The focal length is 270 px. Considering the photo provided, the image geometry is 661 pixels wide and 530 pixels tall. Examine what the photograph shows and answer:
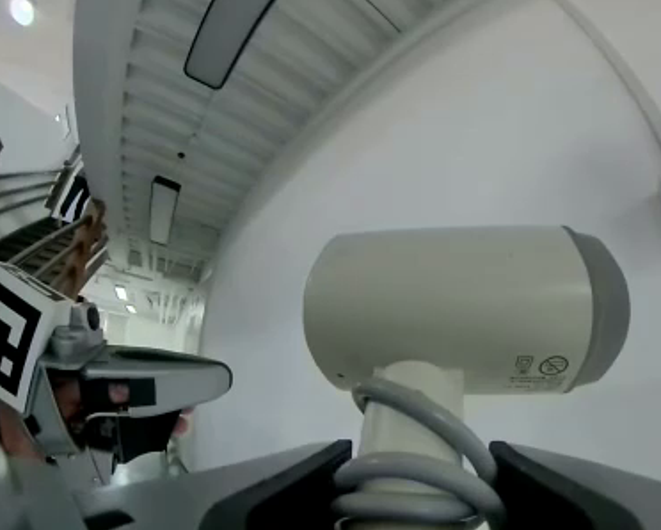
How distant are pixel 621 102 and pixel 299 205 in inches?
40.54

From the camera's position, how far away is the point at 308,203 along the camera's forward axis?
1040 millimetres

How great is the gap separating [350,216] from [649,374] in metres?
0.697

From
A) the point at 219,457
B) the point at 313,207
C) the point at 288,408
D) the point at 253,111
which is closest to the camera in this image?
the point at 288,408

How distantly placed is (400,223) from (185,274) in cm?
463.2

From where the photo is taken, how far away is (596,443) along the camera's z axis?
14.8 cm

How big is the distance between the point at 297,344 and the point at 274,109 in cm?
146.6

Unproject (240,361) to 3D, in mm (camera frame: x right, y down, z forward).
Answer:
(-433, 429, 1238)

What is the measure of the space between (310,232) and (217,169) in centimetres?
168.6

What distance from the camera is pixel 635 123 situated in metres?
0.205

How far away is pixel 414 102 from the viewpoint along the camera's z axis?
675 millimetres

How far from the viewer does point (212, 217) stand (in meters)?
2.947

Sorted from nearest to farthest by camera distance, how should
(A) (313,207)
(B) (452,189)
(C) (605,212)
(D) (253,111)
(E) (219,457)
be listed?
(C) (605,212), (B) (452,189), (A) (313,207), (E) (219,457), (D) (253,111)

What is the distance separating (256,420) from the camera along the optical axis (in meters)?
0.923

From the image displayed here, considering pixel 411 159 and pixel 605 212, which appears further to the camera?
pixel 411 159

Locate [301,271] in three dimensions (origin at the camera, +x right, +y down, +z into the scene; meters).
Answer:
(-0.094, 0.019, 0.897)

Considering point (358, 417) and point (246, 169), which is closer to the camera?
point (358, 417)

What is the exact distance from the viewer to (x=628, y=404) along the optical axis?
0.446 ft

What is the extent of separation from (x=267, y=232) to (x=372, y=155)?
794mm

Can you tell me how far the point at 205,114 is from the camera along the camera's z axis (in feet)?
5.623

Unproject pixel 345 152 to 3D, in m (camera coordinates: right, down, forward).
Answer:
(0.037, -0.381, 0.919)

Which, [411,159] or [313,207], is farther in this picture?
[313,207]

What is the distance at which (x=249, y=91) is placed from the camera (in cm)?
153.3
